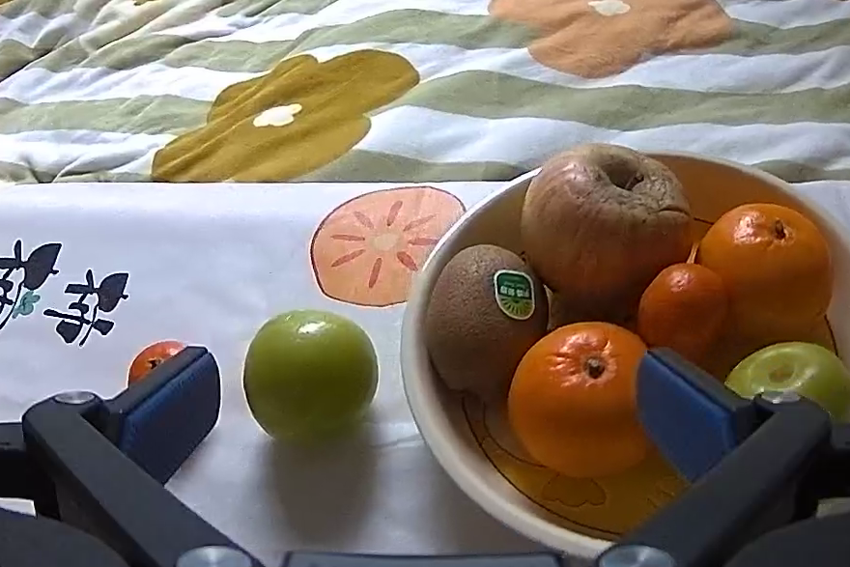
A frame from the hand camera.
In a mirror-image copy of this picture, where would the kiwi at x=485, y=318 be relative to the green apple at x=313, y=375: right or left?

left

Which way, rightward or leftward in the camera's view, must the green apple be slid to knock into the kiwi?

rightward

